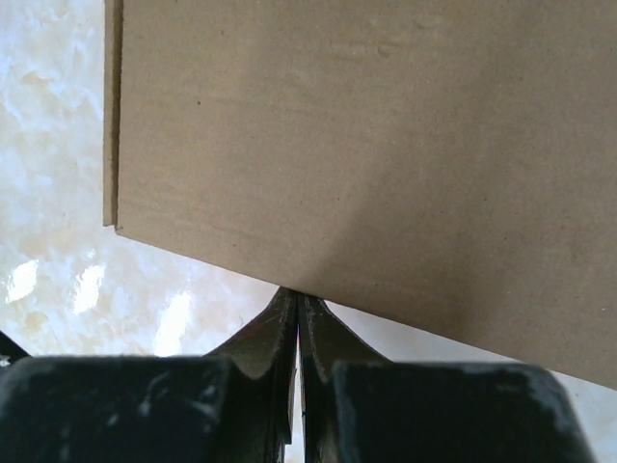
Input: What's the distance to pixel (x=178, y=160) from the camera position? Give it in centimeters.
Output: 12.6
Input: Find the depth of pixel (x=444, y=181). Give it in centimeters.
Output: 9.7
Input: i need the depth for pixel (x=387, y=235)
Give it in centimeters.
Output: 10.5
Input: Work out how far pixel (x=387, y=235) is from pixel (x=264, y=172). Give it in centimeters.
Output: 4.2
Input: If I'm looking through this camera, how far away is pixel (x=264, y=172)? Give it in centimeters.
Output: 11.7
